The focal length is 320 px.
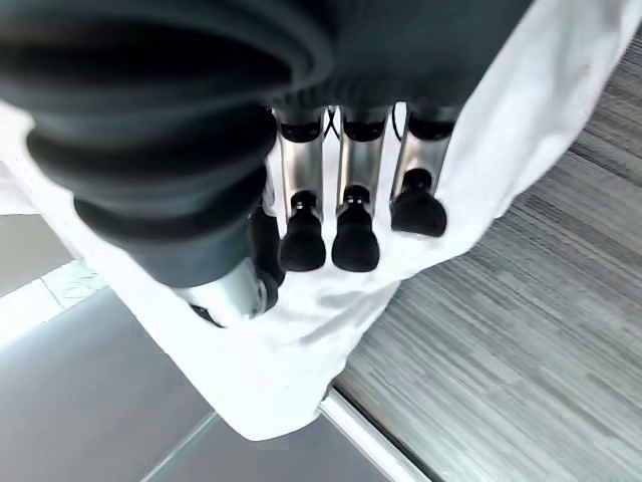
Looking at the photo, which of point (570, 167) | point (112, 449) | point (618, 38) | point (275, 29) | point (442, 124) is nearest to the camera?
point (275, 29)

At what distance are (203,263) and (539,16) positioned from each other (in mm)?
247

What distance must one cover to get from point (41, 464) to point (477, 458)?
1505 mm

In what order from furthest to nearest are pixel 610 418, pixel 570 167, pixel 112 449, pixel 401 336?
pixel 112 449 → pixel 401 336 → pixel 610 418 → pixel 570 167

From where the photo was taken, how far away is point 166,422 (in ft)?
4.274

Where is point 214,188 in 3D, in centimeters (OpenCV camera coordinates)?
(-1.6, -1.2, 5.6)

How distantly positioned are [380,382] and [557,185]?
91.2 centimetres

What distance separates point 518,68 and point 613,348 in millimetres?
523

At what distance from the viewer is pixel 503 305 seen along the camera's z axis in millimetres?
587

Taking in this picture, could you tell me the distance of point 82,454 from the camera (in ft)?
3.816

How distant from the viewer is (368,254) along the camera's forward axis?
0.360 feet

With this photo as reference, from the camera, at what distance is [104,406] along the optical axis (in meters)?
1.261

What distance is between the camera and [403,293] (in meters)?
0.757

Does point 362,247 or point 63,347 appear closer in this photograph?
point 362,247

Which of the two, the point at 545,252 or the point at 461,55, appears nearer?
the point at 461,55

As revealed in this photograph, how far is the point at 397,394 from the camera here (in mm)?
1103

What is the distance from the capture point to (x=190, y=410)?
1.357 m

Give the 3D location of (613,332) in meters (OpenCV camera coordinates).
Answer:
(0.460, 0.119, 0.471)

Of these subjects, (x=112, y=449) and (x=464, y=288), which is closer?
(x=464, y=288)

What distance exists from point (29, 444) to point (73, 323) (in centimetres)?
46.4

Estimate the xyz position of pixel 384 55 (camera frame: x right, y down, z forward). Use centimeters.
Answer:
(1.6, -4.1, 6.6)

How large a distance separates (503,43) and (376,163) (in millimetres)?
61

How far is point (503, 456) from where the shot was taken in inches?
35.71
